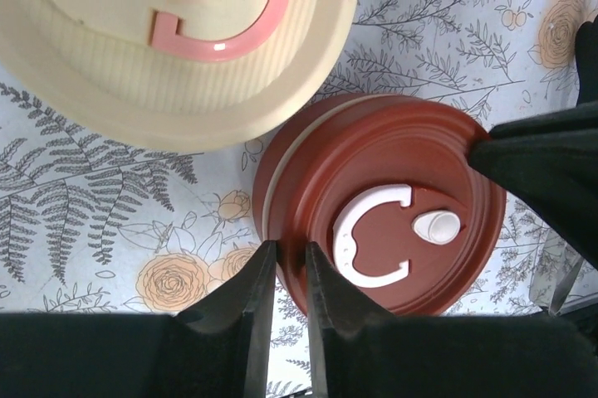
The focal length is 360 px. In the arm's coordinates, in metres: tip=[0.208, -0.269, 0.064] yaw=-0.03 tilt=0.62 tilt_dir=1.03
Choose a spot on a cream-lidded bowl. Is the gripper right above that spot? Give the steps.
Cream-lidded bowl: pixel (150, 75)
Going straight down, the gripper lands at: (291, 247)
Gap right in the image: about -0.047 m
Gap up in the image: about 0.068 m
Image right, in the arm's axes = (cos(yaw), sin(yaw)) = (cos(-0.03), sin(-0.03)) = (1.000, -0.030)
Image up, in the arm's axes = (-sin(yaw), cos(yaw)) = (0.030, 1.000)
Move = gap right * image right + gap up * image up = -0.047 * (1.000, -0.030) + 0.068 * (0.030, 1.000) = (-0.045, 0.069) m
Target = tip + move = (0.208, -0.269) + (-0.045, 0.069) = (0.163, -0.200) m
Distance to move = sqrt((-0.045)^2 + 0.069^2) = 0.082 m
Lined up (within 0.02 m)? 0.082 >= 0.02, so no
